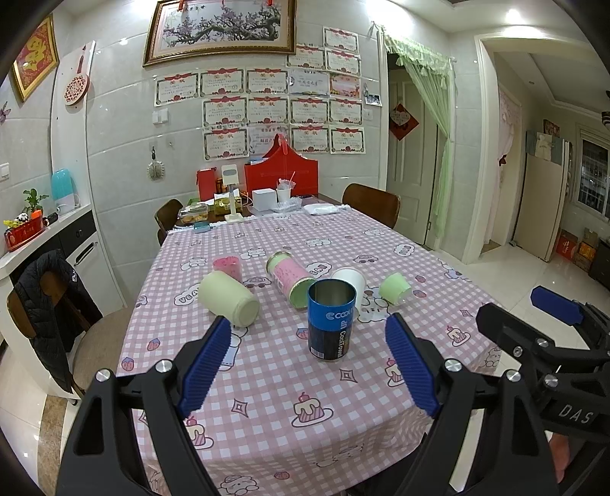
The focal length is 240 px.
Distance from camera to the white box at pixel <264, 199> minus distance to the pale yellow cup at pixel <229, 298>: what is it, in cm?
69.7 centimeters.
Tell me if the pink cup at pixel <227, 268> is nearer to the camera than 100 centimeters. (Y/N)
Y.
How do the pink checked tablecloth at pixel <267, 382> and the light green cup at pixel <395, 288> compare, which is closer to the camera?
The pink checked tablecloth.
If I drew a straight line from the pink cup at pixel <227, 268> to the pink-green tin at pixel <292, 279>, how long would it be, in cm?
14.3 centimeters.
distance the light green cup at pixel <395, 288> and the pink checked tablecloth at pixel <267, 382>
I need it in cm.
28.8 centimeters.
